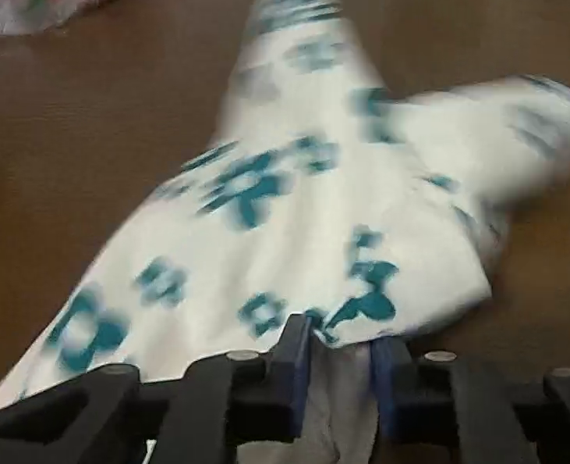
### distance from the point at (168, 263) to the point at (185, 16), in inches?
12.0 in

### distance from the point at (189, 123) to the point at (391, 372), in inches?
9.3 in

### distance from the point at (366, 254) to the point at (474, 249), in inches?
1.2 in

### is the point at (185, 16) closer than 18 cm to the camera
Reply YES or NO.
NO

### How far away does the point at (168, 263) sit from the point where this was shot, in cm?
17.4 cm

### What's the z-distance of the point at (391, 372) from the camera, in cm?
10.3 cm

